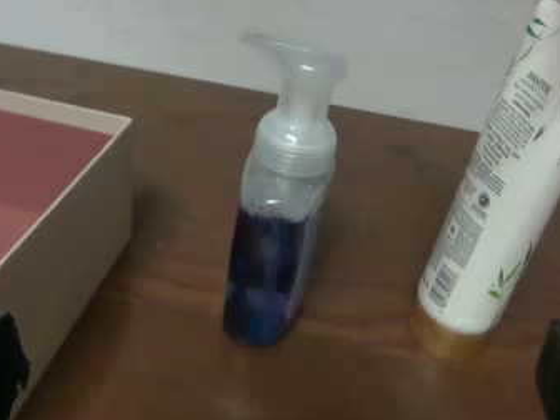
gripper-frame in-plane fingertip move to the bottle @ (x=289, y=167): right: 7 millimeters / down: 38 millimeters
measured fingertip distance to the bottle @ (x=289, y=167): 166 millimeters
